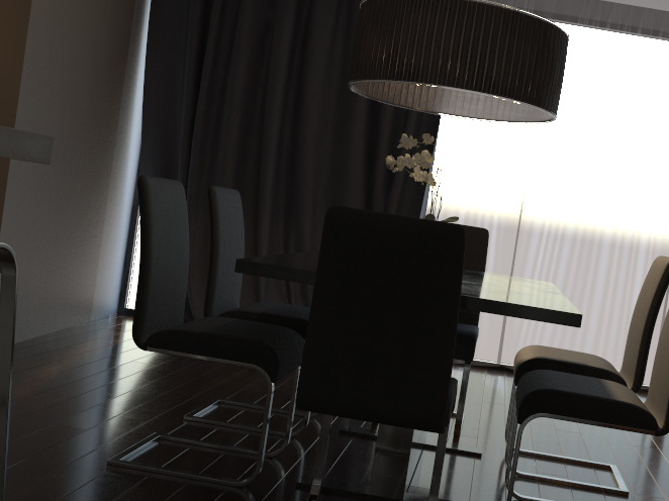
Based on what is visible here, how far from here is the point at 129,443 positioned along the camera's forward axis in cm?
332

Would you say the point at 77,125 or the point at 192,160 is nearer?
the point at 77,125

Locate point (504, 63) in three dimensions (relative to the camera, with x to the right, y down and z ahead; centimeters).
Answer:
(58, -64, 297)

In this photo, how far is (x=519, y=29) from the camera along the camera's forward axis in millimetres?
2977

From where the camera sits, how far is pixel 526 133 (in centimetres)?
598

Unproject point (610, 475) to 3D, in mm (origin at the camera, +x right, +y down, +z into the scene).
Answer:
(1179, 966, 3690)

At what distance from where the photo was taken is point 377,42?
311cm

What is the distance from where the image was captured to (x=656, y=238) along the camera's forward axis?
19.5 ft

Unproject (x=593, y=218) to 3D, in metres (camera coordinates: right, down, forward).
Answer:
(1.78, -0.22, 5.95)

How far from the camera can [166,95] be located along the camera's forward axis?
20.0 feet

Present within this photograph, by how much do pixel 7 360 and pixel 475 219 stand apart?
177 inches

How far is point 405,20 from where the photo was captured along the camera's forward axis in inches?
119

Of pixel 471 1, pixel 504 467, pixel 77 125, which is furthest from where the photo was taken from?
pixel 77 125

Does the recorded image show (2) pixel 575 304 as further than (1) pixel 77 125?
Yes

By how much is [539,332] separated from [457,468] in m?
2.70

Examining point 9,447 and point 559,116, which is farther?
point 559,116

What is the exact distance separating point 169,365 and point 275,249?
1393 millimetres

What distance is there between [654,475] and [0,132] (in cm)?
334

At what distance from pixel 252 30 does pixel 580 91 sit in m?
2.23

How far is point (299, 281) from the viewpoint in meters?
2.68

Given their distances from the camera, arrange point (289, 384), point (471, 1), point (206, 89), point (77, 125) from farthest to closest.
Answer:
point (206, 89), point (77, 125), point (289, 384), point (471, 1)

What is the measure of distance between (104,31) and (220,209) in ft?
6.95

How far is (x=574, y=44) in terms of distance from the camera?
5898 mm
